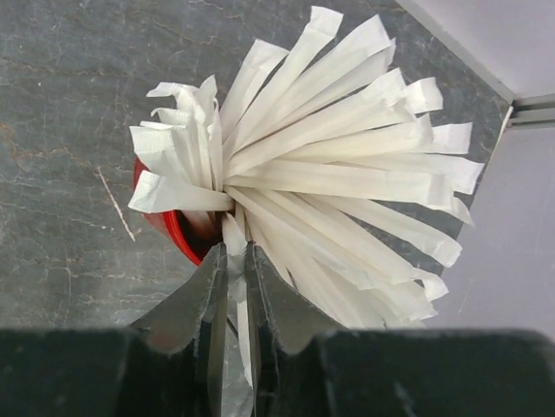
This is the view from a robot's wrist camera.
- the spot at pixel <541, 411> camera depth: 3 cm
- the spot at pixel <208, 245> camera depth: 21 cm
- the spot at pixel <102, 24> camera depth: 32 cm
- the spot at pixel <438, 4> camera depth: 46 cm
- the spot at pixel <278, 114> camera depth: 21 cm
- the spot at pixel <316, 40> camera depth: 18 cm
